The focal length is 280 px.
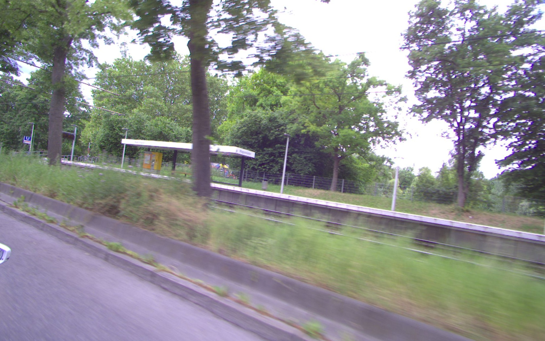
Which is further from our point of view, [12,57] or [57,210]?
[12,57]

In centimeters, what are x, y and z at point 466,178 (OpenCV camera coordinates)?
(1174, 4, 1704)

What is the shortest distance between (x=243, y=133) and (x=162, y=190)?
19.6 metres

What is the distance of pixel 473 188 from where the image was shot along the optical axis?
756 inches

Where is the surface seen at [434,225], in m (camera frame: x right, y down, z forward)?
(7.55, 2.15, 13.17)

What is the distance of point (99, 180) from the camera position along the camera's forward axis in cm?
574

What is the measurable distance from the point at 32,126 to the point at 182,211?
5499cm

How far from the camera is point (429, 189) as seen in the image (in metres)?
19.7

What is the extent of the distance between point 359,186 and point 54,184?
104 ft

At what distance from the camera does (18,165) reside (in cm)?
796

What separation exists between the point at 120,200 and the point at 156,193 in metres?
0.66

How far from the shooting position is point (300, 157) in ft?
82.9

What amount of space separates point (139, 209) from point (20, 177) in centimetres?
535

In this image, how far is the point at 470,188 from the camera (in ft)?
63.5

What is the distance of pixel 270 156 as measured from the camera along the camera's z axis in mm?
26108

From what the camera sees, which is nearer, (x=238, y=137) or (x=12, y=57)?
(x=12, y=57)

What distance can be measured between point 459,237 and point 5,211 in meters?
16.2

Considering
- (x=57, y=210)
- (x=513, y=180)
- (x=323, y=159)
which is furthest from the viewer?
(x=323, y=159)

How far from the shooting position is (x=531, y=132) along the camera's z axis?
58.1 ft

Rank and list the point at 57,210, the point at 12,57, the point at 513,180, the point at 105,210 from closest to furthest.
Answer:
the point at 105,210
the point at 57,210
the point at 12,57
the point at 513,180

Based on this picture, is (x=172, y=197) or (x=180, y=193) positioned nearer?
(x=172, y=197)

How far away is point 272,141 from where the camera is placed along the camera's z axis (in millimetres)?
26466

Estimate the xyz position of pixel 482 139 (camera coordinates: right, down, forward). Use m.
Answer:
(11.74, -2.11, 15.77)
